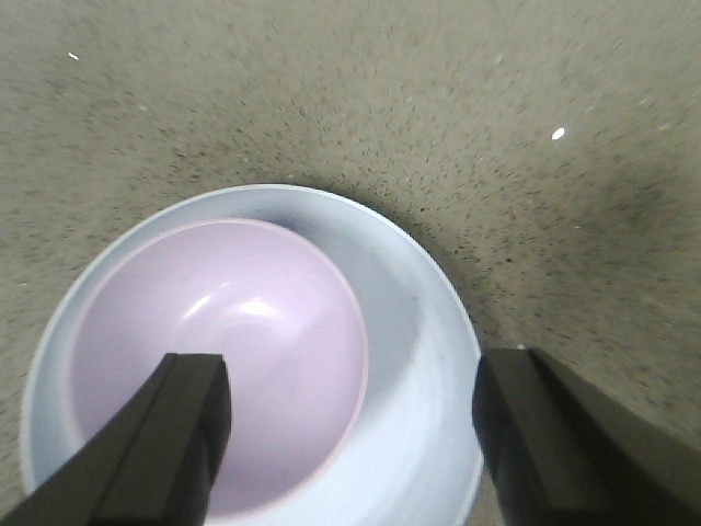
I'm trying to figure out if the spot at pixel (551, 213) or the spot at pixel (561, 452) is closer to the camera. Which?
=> spot at pixel (561, 452)
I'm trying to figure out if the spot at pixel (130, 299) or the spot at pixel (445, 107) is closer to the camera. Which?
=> spot at pixel (130, 299)
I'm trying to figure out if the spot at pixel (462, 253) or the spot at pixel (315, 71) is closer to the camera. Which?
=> spot at pixel (462, 253)
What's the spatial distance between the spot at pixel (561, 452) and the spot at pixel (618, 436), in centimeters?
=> 0.9
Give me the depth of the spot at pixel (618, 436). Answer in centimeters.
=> 7.8
